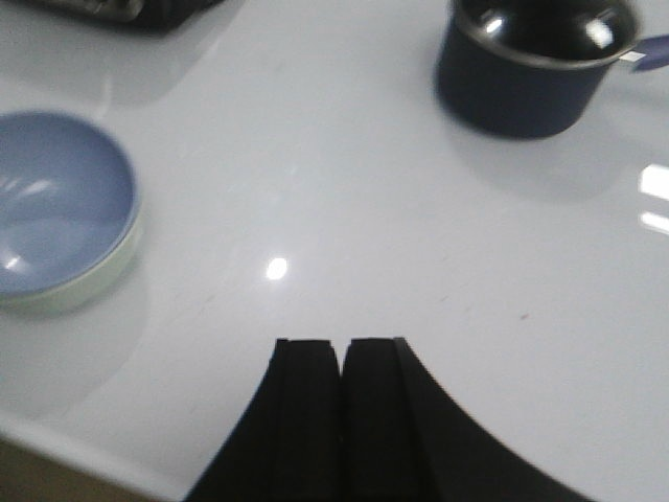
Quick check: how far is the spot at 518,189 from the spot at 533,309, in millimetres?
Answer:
126
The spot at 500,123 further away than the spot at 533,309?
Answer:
yep
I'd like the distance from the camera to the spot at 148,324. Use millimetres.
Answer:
379
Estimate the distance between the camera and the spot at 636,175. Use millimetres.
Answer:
498
